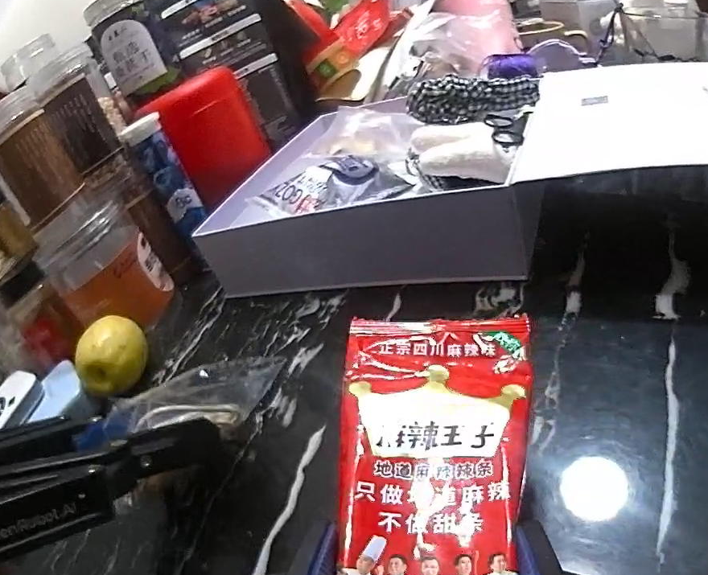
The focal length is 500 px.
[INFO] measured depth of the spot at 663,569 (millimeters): 119
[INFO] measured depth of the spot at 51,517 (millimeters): 124
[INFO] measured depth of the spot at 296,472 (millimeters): 215
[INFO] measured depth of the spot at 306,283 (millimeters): 329
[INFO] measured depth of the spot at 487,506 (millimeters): 108
